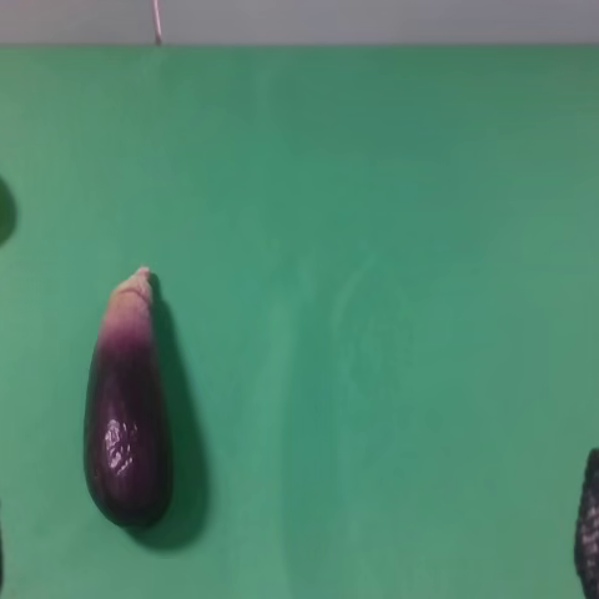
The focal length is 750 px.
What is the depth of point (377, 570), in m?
0.357
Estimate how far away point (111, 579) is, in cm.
35.1
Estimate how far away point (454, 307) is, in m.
0.463
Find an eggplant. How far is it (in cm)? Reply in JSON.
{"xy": [127, 443], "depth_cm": 34.9}
